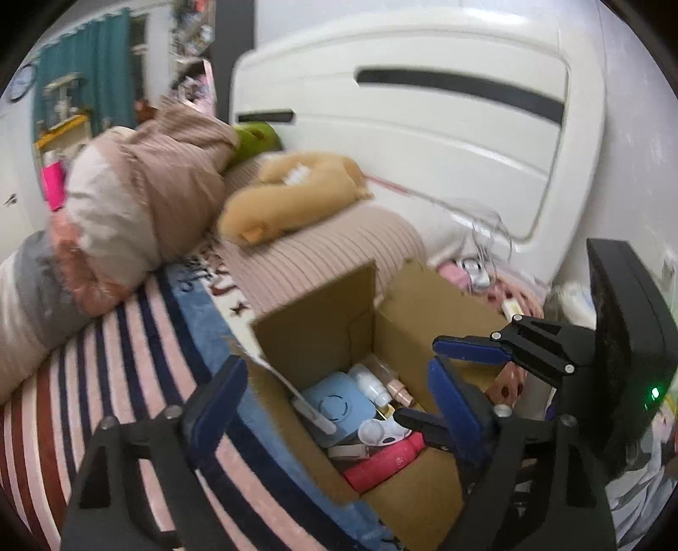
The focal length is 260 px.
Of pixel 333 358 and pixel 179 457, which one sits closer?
pixel 179 457

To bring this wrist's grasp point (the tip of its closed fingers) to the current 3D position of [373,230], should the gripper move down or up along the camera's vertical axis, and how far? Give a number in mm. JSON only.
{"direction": "up", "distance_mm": 129}

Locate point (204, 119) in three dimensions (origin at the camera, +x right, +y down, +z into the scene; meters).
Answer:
(-0.330, -0.414, 0.480)

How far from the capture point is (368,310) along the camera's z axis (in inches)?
11.14

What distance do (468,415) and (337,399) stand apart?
246 millimetres

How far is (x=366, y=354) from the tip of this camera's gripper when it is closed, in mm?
216

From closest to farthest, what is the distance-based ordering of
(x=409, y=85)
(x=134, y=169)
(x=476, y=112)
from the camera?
1. (x=134, y=169)
2. (x=476, y=112)
3. (x=409, y=85)

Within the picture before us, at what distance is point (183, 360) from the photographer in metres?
0.366

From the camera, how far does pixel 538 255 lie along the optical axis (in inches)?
16.60

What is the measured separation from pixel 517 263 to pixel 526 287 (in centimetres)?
6.2

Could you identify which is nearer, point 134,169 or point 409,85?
point 134,169

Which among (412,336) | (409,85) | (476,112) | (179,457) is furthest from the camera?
(409,85)

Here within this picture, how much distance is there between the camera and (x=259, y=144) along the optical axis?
726 millimetres

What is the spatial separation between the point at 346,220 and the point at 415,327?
0.905ft

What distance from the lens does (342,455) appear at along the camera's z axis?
0.763 ft

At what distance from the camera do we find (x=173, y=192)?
443 mm

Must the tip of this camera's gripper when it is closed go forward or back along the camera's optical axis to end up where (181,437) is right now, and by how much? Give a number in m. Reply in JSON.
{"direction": "back", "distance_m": 0.067}

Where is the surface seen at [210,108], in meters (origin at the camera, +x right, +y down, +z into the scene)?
(-0.695, -0.973, 1.044)

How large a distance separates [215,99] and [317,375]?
4.781 ft

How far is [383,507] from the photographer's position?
0.458ft

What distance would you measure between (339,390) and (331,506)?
15.0 cm

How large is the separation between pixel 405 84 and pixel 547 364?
2.107ft

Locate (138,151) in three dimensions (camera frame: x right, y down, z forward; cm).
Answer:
(-43.1, -29.4, 37.8)

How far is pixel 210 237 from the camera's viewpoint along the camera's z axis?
621 mm

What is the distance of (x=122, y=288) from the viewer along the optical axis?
439mm

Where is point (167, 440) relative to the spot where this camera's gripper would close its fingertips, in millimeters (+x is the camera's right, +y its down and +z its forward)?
(-54, 14, -72)

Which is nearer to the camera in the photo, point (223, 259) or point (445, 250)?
point (445, 250)
